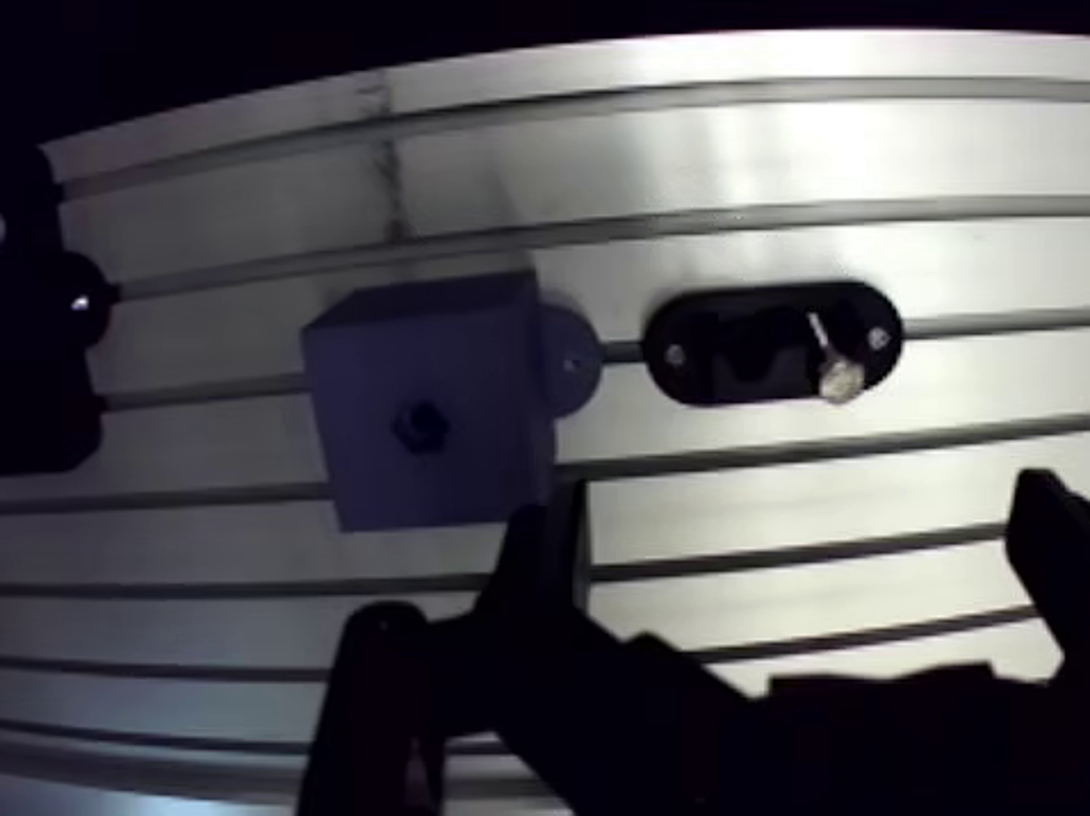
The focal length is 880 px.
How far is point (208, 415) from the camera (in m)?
0.35
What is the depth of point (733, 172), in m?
0.33
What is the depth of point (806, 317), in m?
0.33
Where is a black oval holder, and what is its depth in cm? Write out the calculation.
Pixel: (714, 347)
Edge pixels: (642, 348), (904, 339)
Size in the image = sqrt((904 - 642)**2 + (348 - 339)**2) = 262 px
Actual size ~ 10.4 cm
Depth = focal length * actual size / size in the image = 880 * 10.4 / 262 = 34.9 cm
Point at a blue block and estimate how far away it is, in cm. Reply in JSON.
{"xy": [429, 404], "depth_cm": 29.0}
